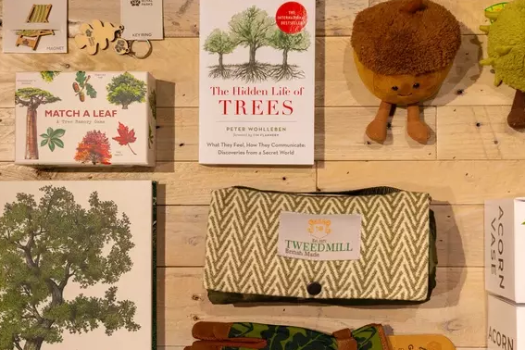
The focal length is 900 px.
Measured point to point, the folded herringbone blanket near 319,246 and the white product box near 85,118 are 31.2 cm apart.
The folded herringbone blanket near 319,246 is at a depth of 103.7 cm.
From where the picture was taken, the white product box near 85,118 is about 105.0 cm away.
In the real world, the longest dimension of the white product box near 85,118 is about 16.4 cm.
